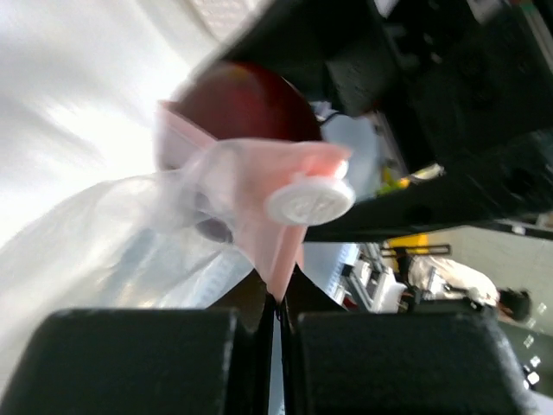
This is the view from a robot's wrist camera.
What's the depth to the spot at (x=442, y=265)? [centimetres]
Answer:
about 256.3 cm
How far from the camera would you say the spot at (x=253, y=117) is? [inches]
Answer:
about 5.2 in
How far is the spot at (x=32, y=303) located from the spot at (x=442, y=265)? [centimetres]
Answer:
about 276.8 cm
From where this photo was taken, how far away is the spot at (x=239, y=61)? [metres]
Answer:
about 0.152 m
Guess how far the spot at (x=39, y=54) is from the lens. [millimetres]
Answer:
about 224 mm
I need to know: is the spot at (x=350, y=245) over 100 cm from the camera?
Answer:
no
